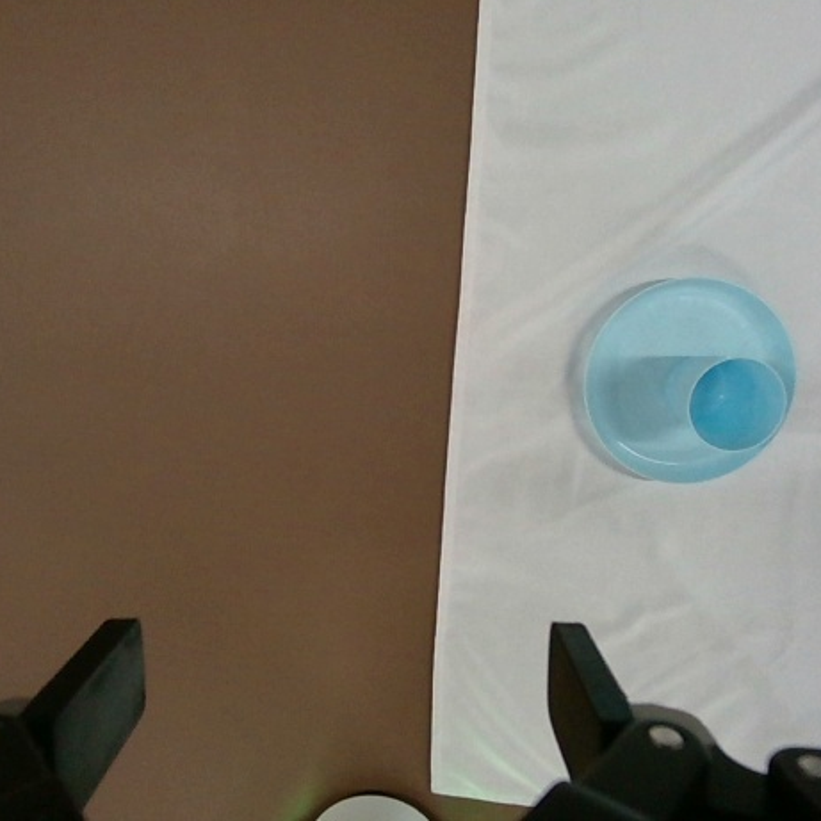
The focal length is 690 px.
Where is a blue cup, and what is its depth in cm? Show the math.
Location: (738, 405)
Endpoints: (738, 358), (738, 449)
Size in the image = 449 - 358 = 91 px
Physical size ≈ 7.5 cm
Depth = focal length * physical size / size in the image = 690 * 7.5 / 91 = 56.9 cm
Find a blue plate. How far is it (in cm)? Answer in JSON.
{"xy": [629, 394], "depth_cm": 62.3}
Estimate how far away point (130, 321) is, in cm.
64.3
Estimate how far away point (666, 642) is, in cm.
66.8
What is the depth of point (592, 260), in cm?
60.9
